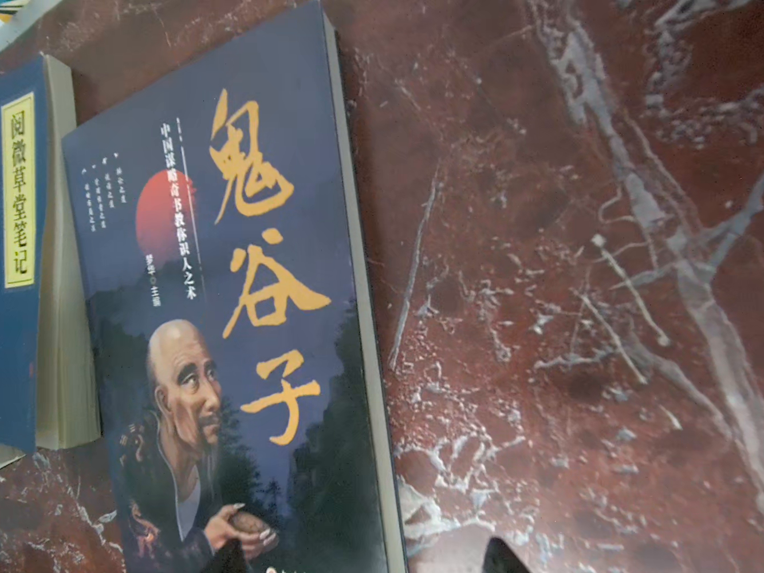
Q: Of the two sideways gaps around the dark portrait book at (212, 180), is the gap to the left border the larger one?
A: no
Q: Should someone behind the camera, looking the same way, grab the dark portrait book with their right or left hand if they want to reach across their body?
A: right
